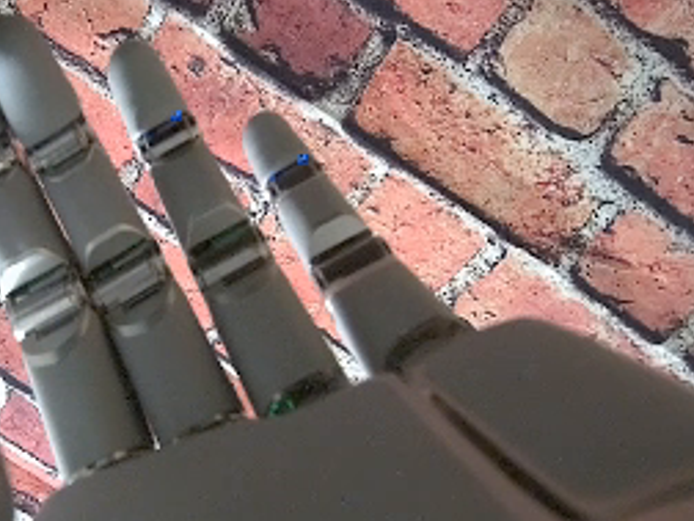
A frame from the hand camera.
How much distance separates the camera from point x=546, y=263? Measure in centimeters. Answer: 52.3cm
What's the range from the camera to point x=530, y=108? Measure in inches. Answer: 19.2in
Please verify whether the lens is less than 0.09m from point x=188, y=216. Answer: No
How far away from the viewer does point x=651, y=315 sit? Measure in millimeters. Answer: 550mm
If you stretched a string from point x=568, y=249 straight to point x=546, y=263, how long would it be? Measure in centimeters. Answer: 1.6cm
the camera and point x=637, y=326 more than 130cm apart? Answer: No
